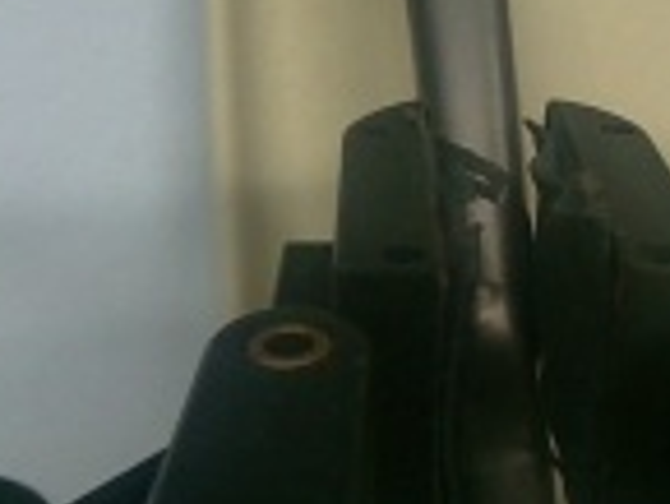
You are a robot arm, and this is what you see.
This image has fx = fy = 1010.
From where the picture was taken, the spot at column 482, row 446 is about 90 millimeters away.
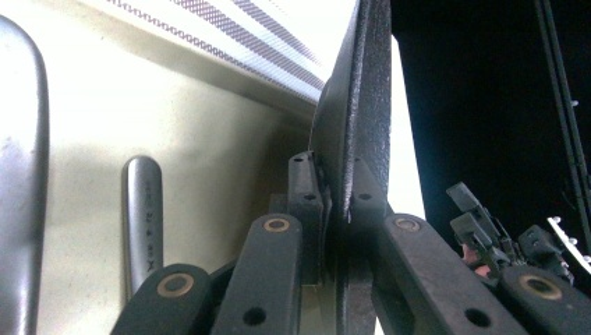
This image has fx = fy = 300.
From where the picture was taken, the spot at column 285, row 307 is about 50 millimeters away.
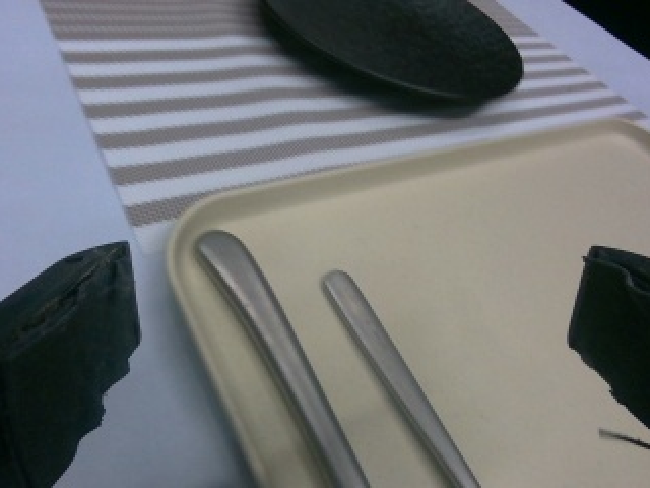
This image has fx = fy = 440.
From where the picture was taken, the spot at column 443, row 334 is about 179 millimeters away.
